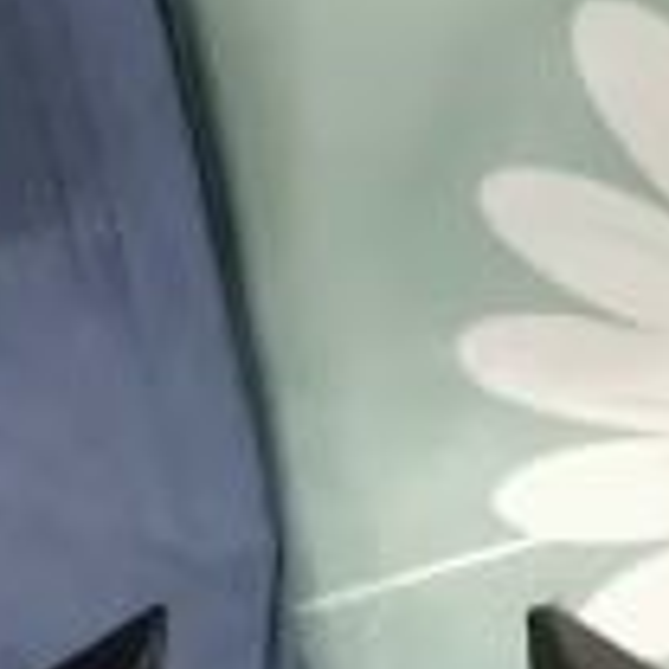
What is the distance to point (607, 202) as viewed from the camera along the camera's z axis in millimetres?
183

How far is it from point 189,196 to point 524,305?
5.0 centimetres

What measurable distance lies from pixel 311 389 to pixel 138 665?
0.178ft

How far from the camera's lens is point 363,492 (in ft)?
0.709

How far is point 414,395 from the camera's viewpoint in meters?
0.205

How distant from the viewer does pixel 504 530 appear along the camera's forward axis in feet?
0.685

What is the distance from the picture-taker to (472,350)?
19.8 cm

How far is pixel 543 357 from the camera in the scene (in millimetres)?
194

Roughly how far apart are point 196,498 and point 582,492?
0.063m

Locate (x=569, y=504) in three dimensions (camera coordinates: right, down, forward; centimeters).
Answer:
(3.2, 2.4, 20.2)

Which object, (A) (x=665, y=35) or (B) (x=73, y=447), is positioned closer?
(A) (x=665, y=35)

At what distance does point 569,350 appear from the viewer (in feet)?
0.632

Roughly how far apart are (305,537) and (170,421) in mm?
27

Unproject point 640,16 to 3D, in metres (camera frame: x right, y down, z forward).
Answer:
(0.036, -0.037, 0.172)

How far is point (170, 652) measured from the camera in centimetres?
24.5

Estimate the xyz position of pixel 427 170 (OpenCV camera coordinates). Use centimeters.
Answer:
(1.2, -2.1, 19.1)

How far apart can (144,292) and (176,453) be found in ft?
0.089

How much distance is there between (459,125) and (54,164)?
0.210 ft

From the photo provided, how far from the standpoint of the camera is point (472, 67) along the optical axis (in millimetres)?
183
